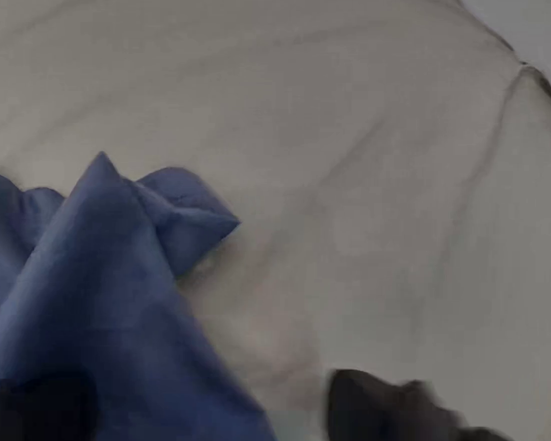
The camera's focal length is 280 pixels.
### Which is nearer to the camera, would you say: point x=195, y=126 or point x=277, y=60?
Point x=195, y=126.

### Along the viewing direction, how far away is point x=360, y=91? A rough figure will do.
166 mm.

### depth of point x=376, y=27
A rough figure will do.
216 mm.

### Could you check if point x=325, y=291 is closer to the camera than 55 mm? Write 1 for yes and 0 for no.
0

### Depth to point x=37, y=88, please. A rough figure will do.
108 mm.

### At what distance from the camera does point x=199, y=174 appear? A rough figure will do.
116 mm.

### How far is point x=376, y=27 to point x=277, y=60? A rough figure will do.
137 mm.

